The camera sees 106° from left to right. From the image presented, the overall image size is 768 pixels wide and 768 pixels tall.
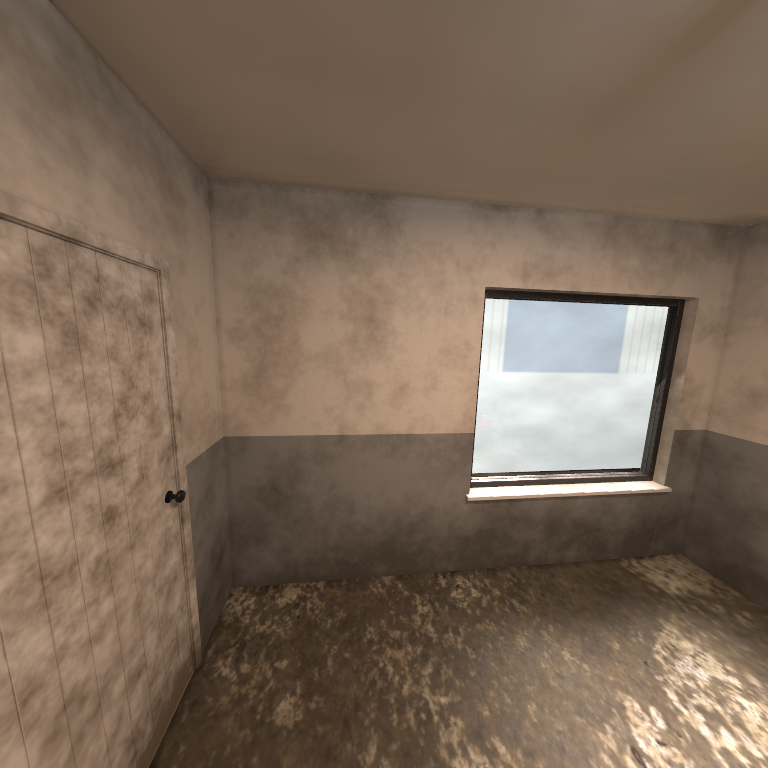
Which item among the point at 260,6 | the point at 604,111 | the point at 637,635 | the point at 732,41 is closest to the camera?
the point at 260,6

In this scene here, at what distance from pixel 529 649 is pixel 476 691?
1.390ft

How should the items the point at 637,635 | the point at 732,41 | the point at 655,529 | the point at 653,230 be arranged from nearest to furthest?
1. the point at 732,41
2. the point at 637,635
3. the point at 653,230
4. the point at 655,529

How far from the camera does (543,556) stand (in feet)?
7.43

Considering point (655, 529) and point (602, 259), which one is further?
point (655, 529)

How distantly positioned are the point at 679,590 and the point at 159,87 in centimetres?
402.5

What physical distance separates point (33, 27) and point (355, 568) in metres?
2.71

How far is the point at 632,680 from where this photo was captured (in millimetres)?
1501

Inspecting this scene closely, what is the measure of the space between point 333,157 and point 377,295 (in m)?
0.71

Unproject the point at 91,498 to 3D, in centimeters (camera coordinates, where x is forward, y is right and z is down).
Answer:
(89.1, -91.4, 35.8)

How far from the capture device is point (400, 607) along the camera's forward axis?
187.7 cm

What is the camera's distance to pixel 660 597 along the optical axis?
78.85 inches

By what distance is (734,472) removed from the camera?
2088 millimetres

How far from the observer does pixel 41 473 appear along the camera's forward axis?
74.5 cm

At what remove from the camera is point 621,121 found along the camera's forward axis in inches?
43.66

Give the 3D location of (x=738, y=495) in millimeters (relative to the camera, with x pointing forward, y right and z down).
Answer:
(2066, 2568, 808)

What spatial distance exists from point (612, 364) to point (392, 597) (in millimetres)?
4182

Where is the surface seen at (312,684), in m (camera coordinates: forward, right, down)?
(1.447, -0.363, 1.525)

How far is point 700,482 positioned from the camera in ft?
7.51

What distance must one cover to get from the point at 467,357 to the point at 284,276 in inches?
50.19

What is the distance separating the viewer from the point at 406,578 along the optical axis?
210.7cm

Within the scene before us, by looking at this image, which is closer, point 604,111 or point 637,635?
point 604,111

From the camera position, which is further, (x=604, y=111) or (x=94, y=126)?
(x=604, y=111)
